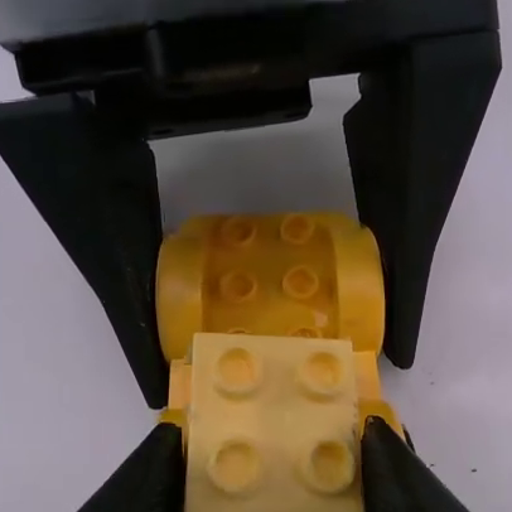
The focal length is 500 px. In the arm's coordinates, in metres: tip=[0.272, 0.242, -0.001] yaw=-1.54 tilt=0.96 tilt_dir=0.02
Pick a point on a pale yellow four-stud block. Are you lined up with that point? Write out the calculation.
Pale yellow four-stud block: pixel (280, 395)
Going straight down, the gripper lands at: (269, 449)
Gap right in the picture ≈ 0.002 m
Gap up in the picture ≈ 0.008 m
Picture right, in the arm's axes = (cos(yaw), sin(yaw)) = (cos(-1.54), sin(-1.54)) = (0.031, -1.000)
Picture up, in the arm's axes = (-sin(yaw), cos(yaw)) = (1.000, 0.031)
Move = gap right * picture right + gap up * picture up = 0.002 * (0.031, -1.000) + 0.008 * (1.000, 0.031) = (0.008, -0.002) m
Goal = tip + move = (0.272, 0.242) + (0.008, -0.002) = (0.280, 0.240) m
Length of the move = sqrt(0.008^2 + (-0.002)^2) = 0.008 m
Lined up (within 0.02 m)? 0.008 < 0.02, so yes
